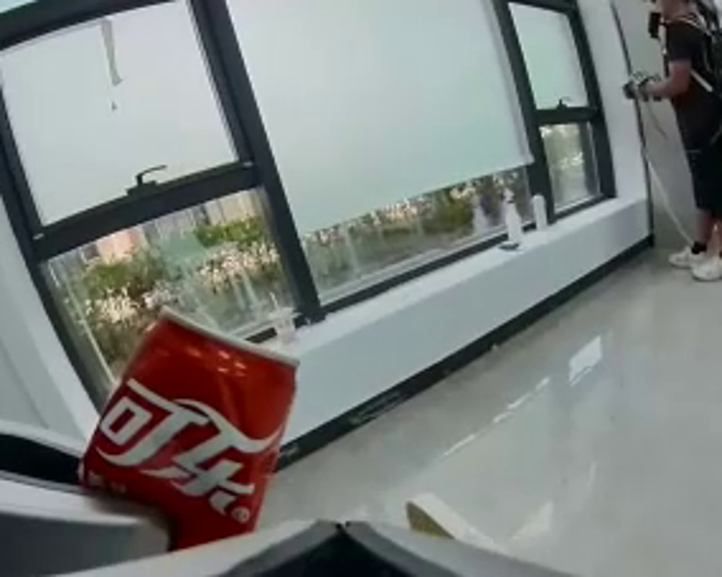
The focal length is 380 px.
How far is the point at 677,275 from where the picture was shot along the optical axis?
197.4cm

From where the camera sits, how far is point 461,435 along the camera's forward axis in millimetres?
1242

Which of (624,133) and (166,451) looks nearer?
(166,451)

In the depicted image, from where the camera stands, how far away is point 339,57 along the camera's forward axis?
161.5 cm

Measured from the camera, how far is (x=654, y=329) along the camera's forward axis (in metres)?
1.524

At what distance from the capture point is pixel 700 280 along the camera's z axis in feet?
5.983

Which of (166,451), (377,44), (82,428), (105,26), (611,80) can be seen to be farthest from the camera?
(611,80)

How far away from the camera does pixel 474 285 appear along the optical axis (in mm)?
1660

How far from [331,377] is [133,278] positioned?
0.831m

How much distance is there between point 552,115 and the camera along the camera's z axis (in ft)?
7.653

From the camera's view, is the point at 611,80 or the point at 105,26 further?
the point at 611,80

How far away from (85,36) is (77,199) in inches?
24.30

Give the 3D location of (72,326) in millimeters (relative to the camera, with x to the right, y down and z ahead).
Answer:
(-1041, 115, 1181)

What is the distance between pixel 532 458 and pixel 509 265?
3.158 feet

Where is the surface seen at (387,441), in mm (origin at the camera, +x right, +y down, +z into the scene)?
(100, 549, 1317)

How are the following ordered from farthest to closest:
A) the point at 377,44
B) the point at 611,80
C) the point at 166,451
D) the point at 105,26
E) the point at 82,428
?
the point at 611,80 > the point at 377,44 > the point at 105,26 > the point at 82,428 > the point at 166,451

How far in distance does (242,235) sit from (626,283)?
6.983 feet

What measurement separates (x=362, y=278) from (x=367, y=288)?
8.0 centimetres

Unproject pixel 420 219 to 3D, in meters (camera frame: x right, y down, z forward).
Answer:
(0.300, -0.347, 1.929)

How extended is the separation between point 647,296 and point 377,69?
1.807 metres

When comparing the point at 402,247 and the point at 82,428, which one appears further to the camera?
the point at 402,247

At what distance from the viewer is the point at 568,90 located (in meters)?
2.424

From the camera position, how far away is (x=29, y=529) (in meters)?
0.084
